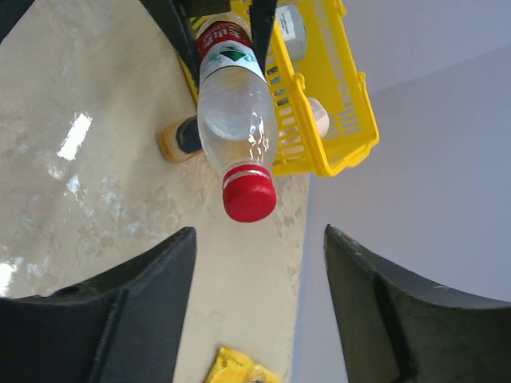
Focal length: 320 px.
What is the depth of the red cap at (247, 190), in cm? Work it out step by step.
Real size ≈ 3.5 cm
Opposite edges: (241, 165), (255, 221)
Size in pixels = √((255 − 241)² + (221 − 165)²) = 58 px
Depth = focal length × real size / size in pixels = 320 × 3.5 / 58 = 19.3 cm
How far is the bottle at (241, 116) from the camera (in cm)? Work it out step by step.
Real size ≈ 5.3 cm
Opposite edges: (198, 124), (273, 111)
Size in pixels = √((273 − 198)² + (124 − 111)²) = 76 px
Depth = focal length × real size / size in pixels = 320 × 5.3 / 76 = 22.3 cm
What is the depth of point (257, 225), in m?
0.70
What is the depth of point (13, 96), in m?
0.38
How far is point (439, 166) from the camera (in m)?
0.72
